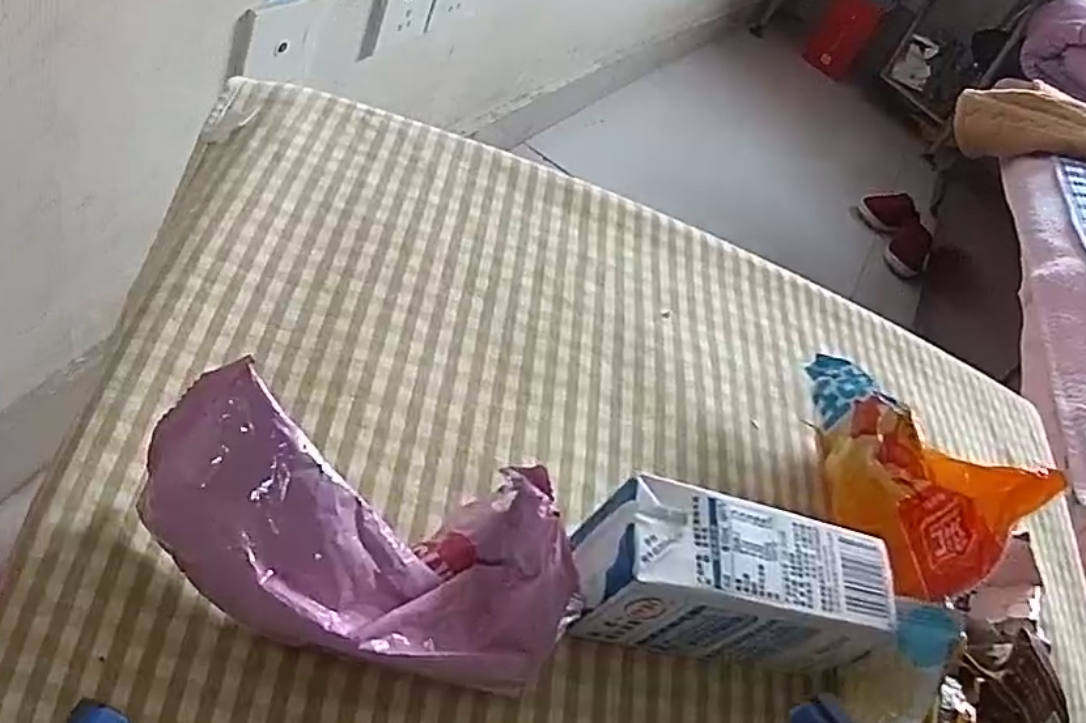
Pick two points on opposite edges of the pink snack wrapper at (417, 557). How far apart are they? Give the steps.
Physical size ≈ 13.0 cm
Endpoints: (148, 455), (564, 613)
Size in the image = √((564 - 148)² + (613 - 455)²) = 445 px
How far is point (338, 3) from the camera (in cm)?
61.3
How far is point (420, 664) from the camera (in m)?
0.226
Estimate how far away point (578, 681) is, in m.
0.263
